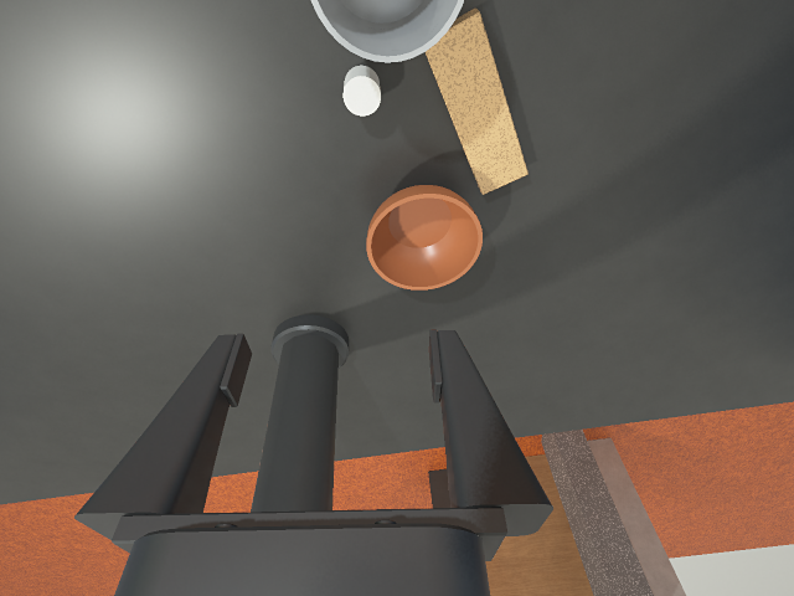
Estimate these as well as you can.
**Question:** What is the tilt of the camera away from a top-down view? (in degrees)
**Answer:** 42

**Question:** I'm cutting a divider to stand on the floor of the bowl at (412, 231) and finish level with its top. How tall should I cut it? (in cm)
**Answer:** 3.9

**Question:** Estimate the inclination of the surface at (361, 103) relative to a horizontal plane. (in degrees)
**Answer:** 0

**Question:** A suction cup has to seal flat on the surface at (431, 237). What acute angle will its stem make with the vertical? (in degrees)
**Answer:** 1

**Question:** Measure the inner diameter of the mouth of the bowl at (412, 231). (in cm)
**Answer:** 9.3

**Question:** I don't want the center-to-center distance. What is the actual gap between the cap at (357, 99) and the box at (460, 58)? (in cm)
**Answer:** 3.8

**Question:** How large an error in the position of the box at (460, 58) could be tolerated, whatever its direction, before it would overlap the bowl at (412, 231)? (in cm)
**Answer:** 1.8

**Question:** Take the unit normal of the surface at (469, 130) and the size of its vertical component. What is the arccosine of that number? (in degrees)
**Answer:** 0

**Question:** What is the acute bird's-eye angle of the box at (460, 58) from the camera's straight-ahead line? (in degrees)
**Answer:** 22

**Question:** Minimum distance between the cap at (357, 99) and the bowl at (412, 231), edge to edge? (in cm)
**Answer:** 6.4

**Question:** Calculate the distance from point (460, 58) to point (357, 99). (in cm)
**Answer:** 7.8

